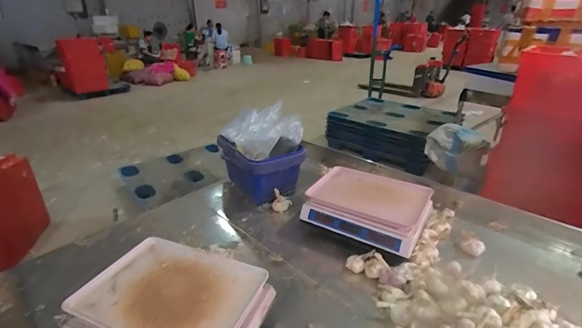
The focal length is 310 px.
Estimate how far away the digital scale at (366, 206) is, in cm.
97.7
